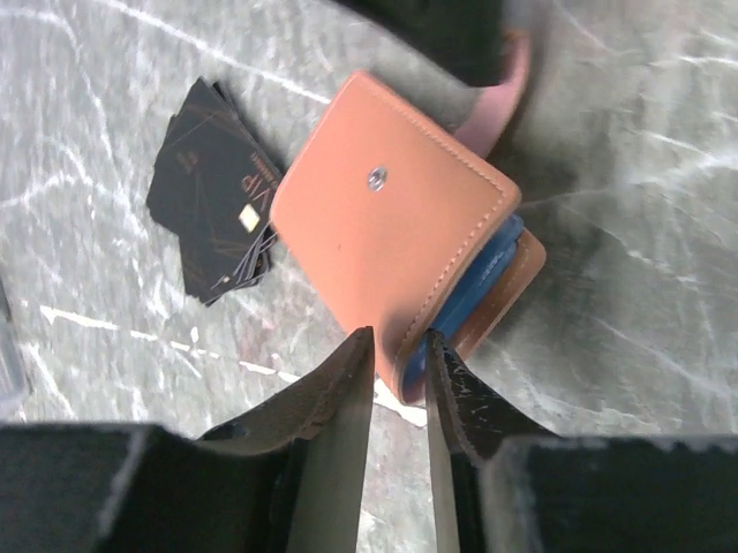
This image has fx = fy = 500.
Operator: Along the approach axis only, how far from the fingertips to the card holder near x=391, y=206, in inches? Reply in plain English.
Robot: Looking down the gripper's axis, the fingertips are behind the card holder near x=391, y=206 by 1.5 in.
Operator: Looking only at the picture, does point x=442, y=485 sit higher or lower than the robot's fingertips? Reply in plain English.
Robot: Point x=442, y=485 is lower in the picture.
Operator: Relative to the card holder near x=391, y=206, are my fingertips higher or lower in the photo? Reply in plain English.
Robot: In the photo, the fingertips appear lower than the card holder near x=391, y=206.
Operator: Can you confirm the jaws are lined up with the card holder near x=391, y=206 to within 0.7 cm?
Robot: No
